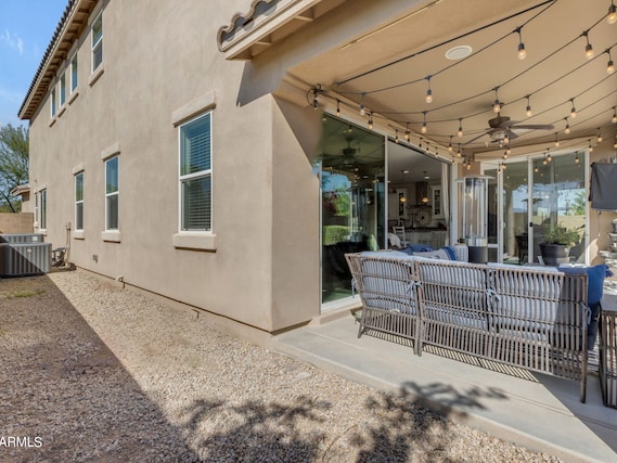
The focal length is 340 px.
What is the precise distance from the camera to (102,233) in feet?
24.7

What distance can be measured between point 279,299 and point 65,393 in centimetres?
197

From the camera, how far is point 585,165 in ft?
22.7

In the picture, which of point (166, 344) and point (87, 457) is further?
point (166, 344)

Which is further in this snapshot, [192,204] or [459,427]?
[192,204]

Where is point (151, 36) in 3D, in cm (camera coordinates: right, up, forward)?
(-263, 327, 568)

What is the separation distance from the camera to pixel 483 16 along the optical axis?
2503 millimetres

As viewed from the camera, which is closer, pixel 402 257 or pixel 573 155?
pixel 402 257

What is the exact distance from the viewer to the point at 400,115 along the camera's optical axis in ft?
18.6

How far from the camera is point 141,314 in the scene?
5.08m

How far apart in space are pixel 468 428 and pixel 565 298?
1.12 m

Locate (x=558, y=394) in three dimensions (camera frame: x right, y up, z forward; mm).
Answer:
(1802, -1169, 2415)

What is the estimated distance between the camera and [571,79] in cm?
433

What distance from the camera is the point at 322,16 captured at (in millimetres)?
3028

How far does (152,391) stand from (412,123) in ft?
18.4

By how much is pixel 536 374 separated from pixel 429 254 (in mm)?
1968

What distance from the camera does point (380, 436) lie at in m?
2.14

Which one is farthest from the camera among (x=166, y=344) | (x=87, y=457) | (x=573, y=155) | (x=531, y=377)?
(x=573, y=155)

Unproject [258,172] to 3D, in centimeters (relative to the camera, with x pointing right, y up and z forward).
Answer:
(-54, 64, 370)

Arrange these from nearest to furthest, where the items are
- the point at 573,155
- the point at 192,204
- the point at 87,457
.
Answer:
the point at 87,457, the point at 192,204, the point at 573,155

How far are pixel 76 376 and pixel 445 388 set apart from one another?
318 cm

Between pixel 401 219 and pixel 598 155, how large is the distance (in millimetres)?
7936

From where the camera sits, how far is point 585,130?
6491 mm
